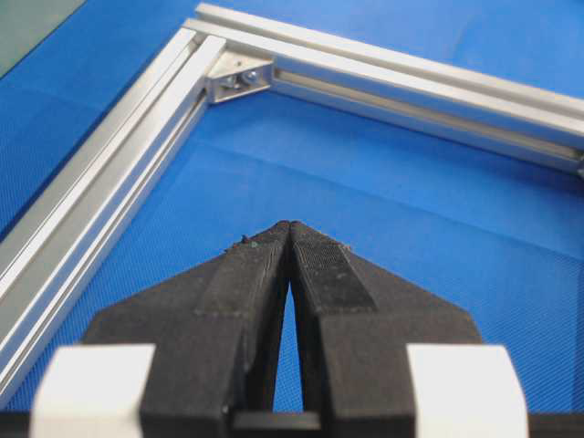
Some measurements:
Tell me the distance between the camera and pixel (516, 196).
Answer: It's 11.6 inches away.
Pixel (298, 380) is how far from pixel (516, 196)?
Answer: That's roughly 6.0 inches.
Is it pixel (158, 15) or pixel (29, 241) that's closer to the camera?
Answer: The closer one is pixel (29, 241).
